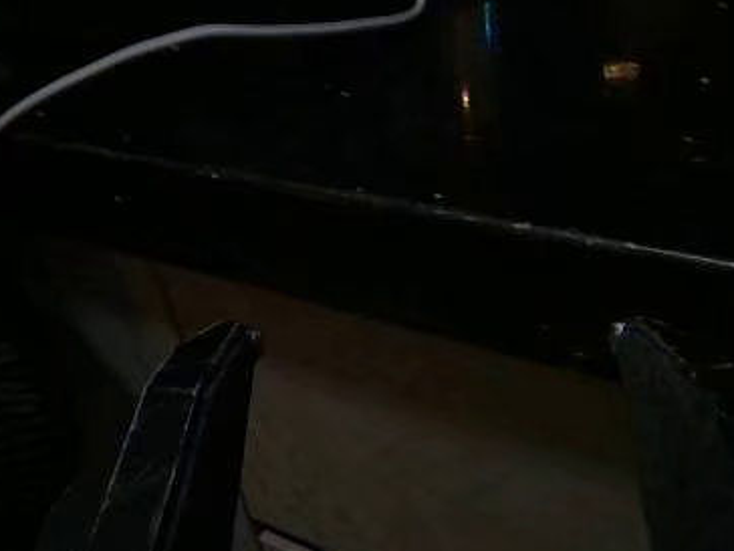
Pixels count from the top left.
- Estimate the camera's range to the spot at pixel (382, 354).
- It's roughly 28.7 cm from the lens.
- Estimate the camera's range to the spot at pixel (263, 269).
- It's roughly 26.1 cm from the lens.
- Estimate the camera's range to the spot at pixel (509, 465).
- It's roughly 28.5 cm from the lens.
